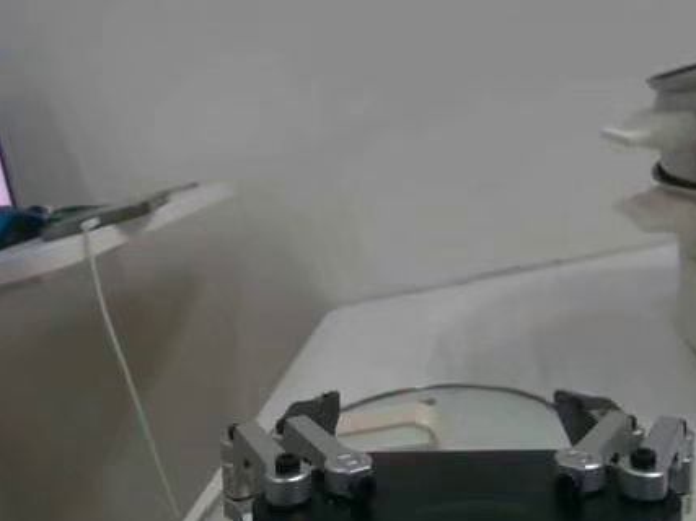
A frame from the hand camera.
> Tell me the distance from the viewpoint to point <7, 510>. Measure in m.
1.072 metres.
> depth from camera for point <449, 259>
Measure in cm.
72.8 centimetres.
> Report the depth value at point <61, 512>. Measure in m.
1.043 metres.
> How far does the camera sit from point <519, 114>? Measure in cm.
65.4 centimetres.
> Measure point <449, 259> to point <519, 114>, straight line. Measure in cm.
20.9 centimetres.
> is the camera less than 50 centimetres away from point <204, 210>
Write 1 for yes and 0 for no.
0
